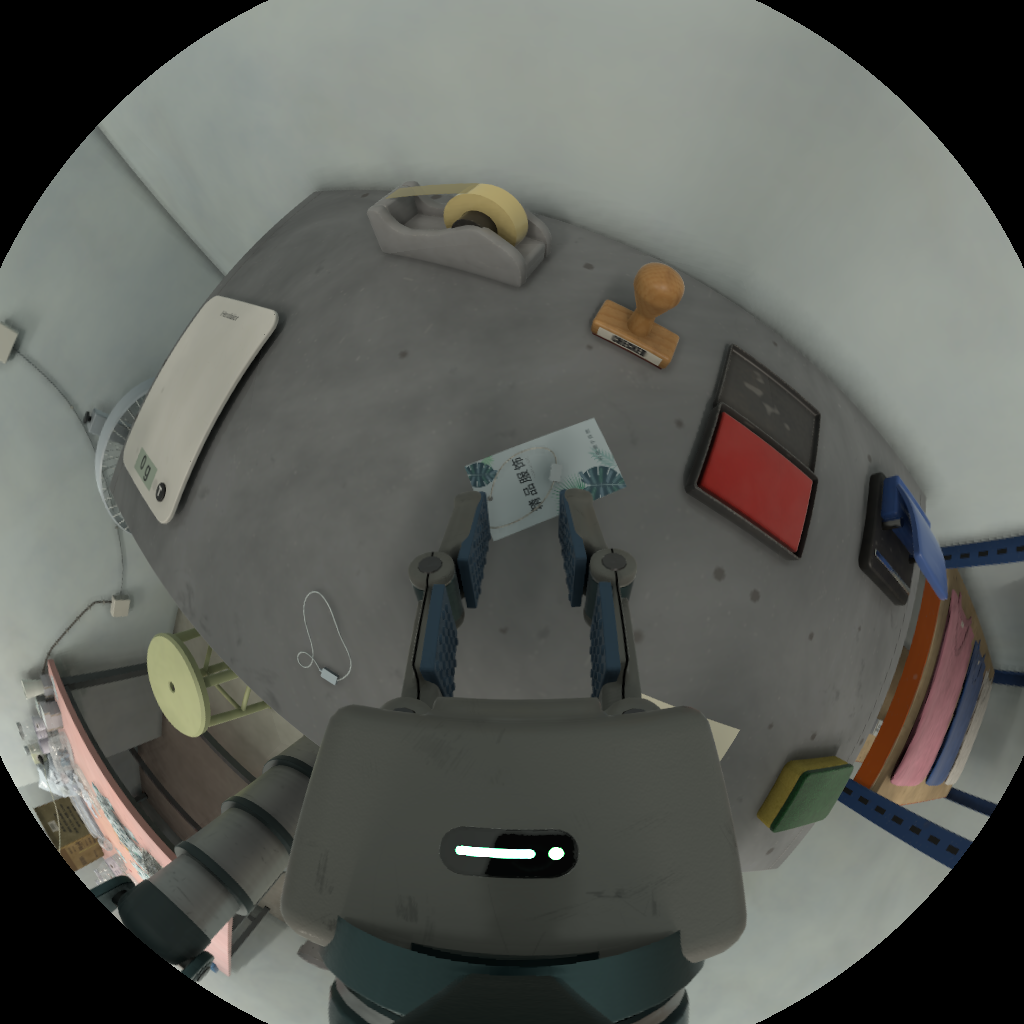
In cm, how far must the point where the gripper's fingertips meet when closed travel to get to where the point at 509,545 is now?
6.9

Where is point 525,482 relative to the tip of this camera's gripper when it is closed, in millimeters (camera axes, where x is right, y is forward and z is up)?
(4, 72, 27)

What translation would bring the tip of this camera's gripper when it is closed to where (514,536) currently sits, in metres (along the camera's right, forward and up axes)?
(-0.003, 0.068, -0.006)

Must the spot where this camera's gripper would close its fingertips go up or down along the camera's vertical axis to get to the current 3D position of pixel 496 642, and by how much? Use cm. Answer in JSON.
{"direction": "down", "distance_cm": 6.9}

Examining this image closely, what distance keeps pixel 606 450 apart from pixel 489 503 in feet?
0.27

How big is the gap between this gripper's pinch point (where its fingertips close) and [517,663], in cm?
10.0

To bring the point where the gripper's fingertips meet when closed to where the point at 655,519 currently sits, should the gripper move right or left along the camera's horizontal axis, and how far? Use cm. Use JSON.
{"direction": "right", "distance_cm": 8.7}

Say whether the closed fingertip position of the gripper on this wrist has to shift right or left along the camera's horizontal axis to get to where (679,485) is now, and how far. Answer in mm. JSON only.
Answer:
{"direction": "right", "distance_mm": 107}

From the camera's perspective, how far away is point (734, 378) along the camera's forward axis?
0.22 m

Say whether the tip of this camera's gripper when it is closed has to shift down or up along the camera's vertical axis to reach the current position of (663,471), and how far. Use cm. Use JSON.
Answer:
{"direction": "up", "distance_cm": 3.6}

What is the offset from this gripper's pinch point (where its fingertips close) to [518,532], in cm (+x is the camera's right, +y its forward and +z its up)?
(-0.1, 6.8, -0.3)

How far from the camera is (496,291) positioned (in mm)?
232

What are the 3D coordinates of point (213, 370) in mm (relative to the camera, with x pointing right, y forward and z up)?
(-274, 209, 130)

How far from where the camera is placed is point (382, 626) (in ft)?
0.64

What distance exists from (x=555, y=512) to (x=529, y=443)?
0.05 metres

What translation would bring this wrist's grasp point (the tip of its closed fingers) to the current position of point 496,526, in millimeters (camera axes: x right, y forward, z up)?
(-14, 68, 0)

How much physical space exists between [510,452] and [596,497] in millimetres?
60

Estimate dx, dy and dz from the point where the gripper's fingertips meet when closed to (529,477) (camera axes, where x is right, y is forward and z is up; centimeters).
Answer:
(0.6, 7.3, 3.0)

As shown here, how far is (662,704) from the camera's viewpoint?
0.19 meters

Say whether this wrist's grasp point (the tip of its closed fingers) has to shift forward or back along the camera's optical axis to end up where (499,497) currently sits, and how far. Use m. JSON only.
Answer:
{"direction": "forward", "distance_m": 0.071}
